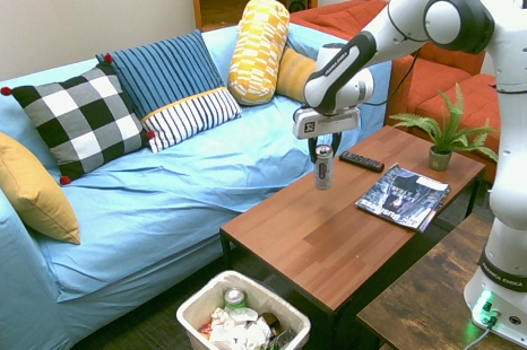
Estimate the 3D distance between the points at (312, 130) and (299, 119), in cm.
5.6
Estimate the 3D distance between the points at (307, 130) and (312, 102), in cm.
17.3
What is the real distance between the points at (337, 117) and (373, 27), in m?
0.37
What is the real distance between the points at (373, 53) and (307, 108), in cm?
32.5
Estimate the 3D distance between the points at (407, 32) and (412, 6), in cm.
5.1
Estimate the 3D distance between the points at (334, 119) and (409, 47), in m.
0.38
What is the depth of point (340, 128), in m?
1.28
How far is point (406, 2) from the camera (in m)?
0.84
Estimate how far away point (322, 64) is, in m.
1.13
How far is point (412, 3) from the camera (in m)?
0.83
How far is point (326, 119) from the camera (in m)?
1.24
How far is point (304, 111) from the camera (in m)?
1.20
